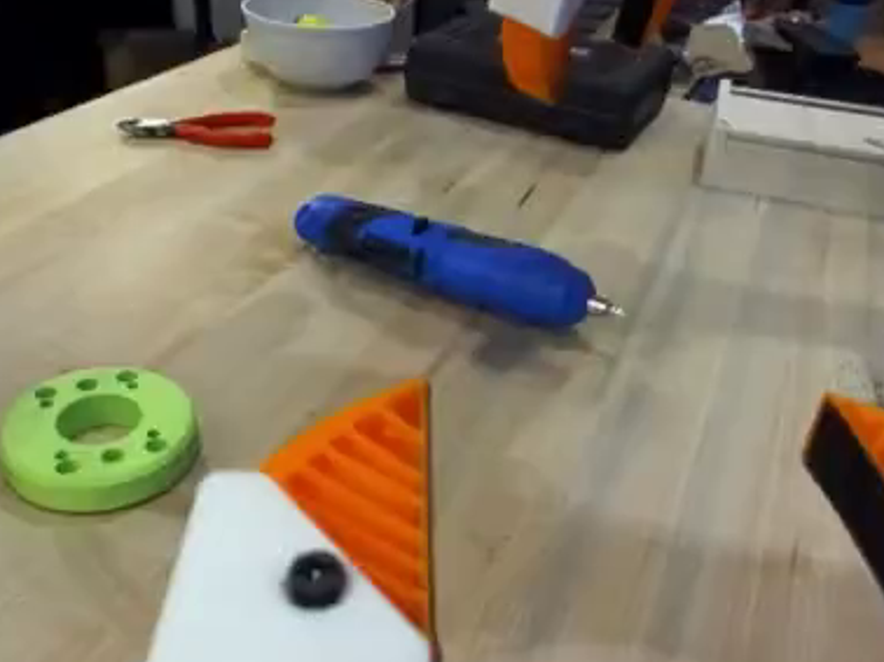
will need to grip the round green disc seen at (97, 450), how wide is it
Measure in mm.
86 mm.
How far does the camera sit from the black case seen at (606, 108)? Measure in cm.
76 cm.
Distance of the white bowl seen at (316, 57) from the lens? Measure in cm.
81 cm.
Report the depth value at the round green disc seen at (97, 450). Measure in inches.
15 in.
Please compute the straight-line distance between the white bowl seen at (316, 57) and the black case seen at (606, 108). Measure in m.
0.28 m.
